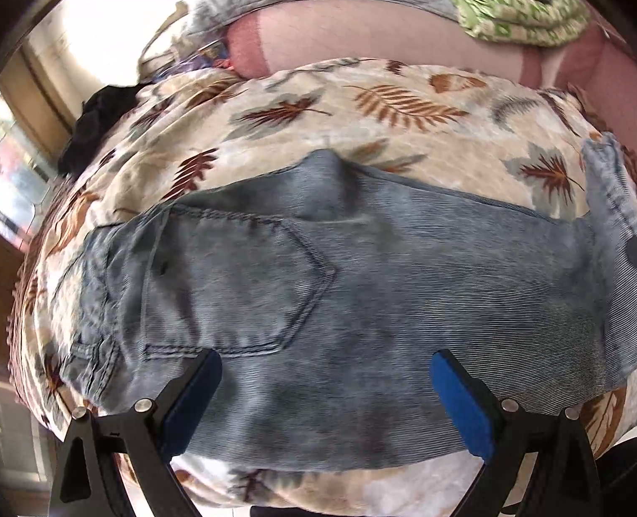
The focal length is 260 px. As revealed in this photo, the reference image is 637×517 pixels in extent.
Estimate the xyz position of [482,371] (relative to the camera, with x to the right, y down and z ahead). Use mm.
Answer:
(103, 69, 125)

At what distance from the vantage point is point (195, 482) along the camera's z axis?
12.7cm

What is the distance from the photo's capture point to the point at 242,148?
292mm

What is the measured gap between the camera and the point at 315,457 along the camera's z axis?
0.10 m

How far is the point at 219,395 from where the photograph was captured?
0.13 meters

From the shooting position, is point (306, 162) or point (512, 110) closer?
point (306, 162)

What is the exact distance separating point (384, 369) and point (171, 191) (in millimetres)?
300

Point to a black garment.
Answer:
[98, 121]

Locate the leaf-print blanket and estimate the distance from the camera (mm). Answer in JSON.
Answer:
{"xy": [400, 113], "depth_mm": 295}

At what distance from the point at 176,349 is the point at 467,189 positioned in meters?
0.28

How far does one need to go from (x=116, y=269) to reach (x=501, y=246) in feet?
1.06

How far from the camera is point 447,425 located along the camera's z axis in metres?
0.11

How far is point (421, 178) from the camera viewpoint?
0.23 m

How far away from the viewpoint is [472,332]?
5.38 inches

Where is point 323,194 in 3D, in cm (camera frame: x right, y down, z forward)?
(0.4, -5.2, 20.5)

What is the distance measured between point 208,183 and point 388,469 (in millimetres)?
316

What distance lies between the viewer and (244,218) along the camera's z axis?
0.616ft

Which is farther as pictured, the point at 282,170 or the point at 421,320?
the point at 282,170

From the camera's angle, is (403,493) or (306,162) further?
(306,162)

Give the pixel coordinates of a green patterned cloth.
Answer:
[521, 21]

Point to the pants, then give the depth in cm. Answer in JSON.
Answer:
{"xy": [366, 276], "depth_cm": 16.1}
